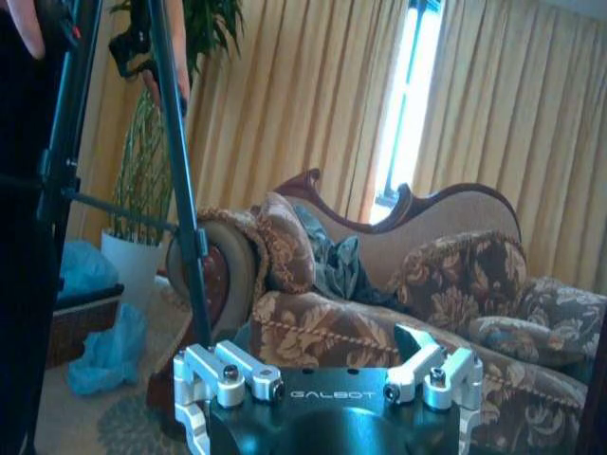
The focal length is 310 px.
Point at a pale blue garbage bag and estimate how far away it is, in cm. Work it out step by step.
Pixel: (106, 365)
Edges: (84, 345), (140, 356)
Span in the image = sqrt((140 - 84)^2 + (356 - 345)^2) = 57 px
Actual span: about 23.4 cm
Distance from the camera = focal length * actual span / span in the image = 310 * 23.4 / 57 = 127.3 cm
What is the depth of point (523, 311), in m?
1.649
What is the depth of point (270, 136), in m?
2.469
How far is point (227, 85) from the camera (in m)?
2.477
